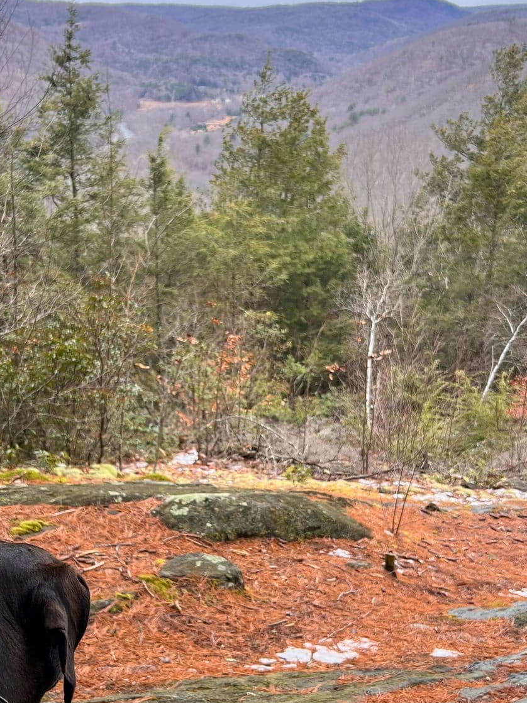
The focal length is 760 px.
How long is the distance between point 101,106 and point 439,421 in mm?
25640

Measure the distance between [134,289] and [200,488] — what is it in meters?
15.7

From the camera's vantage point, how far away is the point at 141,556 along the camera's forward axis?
16.3ft

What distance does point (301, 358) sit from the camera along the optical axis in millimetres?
31223

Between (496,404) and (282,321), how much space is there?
1652cm

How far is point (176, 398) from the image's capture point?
1249cm

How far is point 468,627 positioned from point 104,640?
2436 millimetres

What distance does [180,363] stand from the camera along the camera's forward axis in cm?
1273

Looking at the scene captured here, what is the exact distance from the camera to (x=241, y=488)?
6840 millimetres

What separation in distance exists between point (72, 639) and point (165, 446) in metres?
10.1

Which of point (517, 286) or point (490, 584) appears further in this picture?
point (517, 286)

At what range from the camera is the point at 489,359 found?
3143cm

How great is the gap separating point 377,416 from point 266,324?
13.1m

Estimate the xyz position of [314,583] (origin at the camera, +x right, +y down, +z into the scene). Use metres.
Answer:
(0.37, 1.68, 5.41)

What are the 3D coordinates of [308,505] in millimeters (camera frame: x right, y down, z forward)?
(380, 1308, 6373)

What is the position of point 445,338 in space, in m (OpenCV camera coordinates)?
(8.09, -0.54, 34.01)

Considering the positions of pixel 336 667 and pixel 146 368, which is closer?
pixel 336 667

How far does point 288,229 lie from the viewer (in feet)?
103

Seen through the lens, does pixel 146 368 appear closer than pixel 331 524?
No

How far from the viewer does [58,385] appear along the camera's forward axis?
412 inches

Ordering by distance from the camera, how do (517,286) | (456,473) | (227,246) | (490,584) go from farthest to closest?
(517,286) → (227,246) → (456,473) → (490,584)

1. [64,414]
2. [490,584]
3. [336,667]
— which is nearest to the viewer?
[336,667]

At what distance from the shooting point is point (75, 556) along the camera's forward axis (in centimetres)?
469
